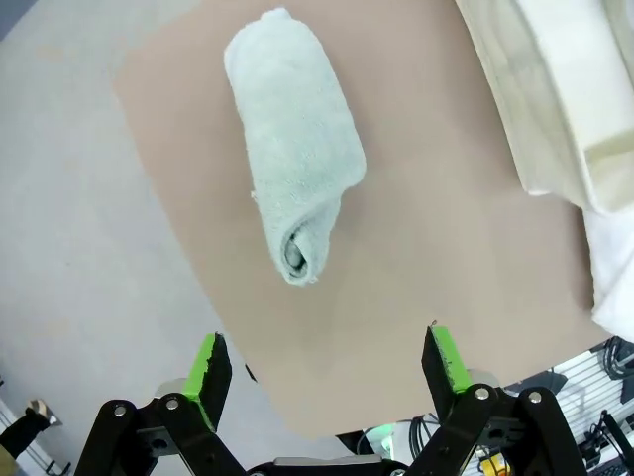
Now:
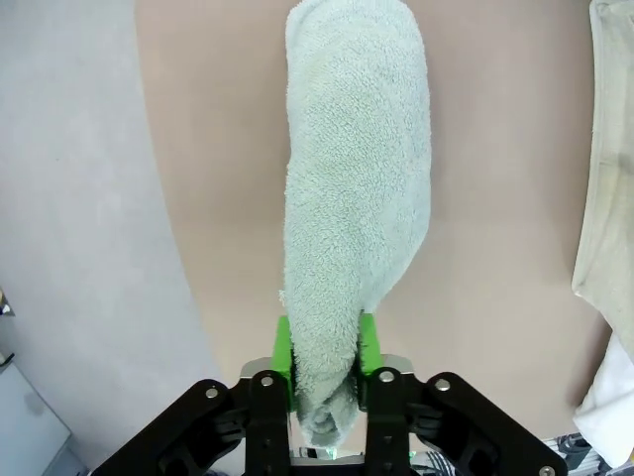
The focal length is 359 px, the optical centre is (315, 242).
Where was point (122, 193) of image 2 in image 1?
[138, 279]
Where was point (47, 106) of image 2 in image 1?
[47, 216]
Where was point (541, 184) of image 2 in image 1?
[454, 113]
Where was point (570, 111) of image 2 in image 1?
[453, 49]
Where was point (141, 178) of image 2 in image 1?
[152, 260]
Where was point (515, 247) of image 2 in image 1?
[455, 171]
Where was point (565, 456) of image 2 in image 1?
[620, 385]
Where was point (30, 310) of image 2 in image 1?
[77, 415]
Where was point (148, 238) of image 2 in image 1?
[172, 314]
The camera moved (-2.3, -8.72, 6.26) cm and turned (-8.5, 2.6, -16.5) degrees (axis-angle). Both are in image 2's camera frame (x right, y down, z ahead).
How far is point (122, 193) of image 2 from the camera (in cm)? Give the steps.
Match in image 1: (138, 279)
Lens distortion: too large to triangulate
Depth ≈ 138.8 cm
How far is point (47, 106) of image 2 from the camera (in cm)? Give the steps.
Match in image 1: (47, 216)
Lens distortion: too large to triangulate
Depth ≈ 126.0 cm
